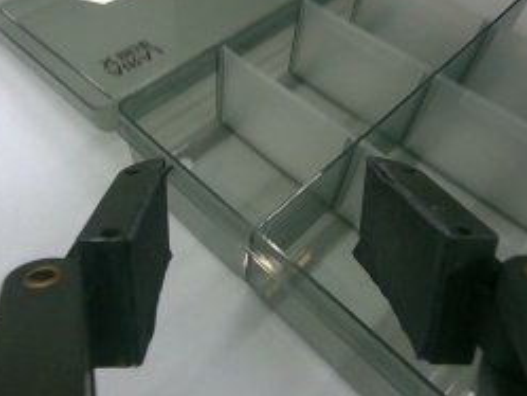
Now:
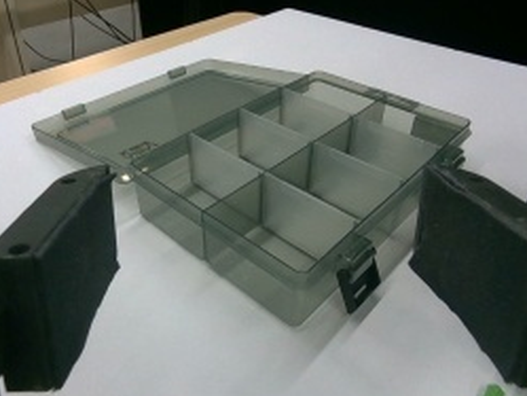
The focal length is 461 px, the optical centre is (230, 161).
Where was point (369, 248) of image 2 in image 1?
out of view
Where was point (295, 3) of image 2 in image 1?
out of view
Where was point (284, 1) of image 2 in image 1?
out of view
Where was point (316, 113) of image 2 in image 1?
[419, 9]
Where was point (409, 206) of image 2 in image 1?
out of view
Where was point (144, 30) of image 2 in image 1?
out of view
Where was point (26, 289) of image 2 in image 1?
on the gripper
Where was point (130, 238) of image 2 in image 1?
hidden
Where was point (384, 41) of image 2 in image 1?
out of view
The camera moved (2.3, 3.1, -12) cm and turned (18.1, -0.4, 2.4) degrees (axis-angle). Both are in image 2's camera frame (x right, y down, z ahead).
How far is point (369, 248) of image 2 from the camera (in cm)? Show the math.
Match in image 1: out of view, so can't triangulate
Estimated depth ≈ 22.6 cm
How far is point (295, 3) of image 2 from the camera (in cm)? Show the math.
Match in image 1: out of view, so can't triangulate
Estimated depth ≈ 110.6 cm
